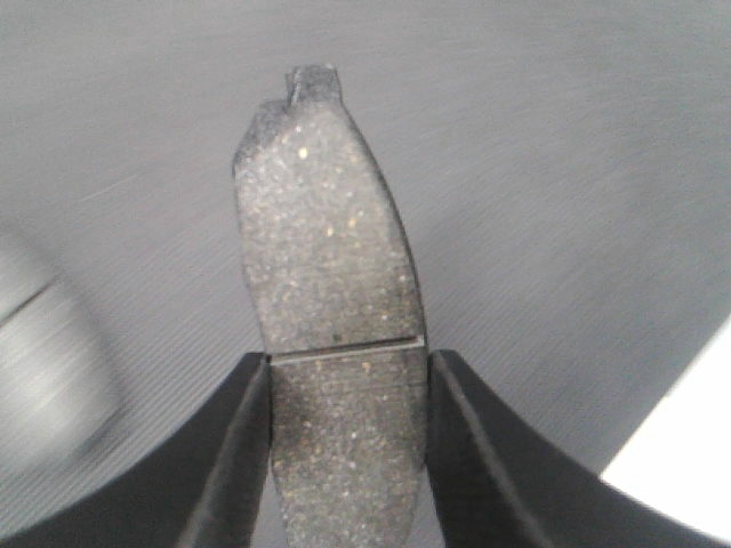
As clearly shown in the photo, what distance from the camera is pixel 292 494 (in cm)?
12.4

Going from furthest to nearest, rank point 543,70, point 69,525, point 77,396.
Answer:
point 543,70 > point 77,396 > point 69,525

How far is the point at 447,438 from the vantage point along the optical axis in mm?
103

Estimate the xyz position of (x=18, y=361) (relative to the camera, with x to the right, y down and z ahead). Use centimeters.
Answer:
(-12.6, 4.3, 21.7)

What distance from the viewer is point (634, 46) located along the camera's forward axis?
11.18 inches

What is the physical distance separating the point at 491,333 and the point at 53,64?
219 millimetres

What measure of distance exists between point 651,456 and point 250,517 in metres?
0.22

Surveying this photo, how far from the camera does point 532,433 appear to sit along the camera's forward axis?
0.09m

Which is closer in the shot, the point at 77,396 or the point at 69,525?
the point at 69,525

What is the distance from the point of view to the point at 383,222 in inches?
4.45

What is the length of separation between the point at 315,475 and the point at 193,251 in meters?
0.13

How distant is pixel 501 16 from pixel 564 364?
0.17 meters

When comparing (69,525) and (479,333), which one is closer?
(69,525)

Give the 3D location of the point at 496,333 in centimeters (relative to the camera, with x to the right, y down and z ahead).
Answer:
(6.5, 3.8, 25.1)

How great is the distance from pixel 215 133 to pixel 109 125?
0.140 ft

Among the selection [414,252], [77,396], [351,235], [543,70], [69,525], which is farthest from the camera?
[543,70]

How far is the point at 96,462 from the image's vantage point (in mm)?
217

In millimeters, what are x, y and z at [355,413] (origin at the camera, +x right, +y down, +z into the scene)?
(1, 34, 117)

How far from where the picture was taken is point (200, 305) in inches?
9.10

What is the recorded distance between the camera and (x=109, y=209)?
0.23 meters

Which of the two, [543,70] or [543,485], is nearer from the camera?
[543,485]

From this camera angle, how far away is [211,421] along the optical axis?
92 mm

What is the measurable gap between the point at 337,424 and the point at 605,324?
0.612 feet
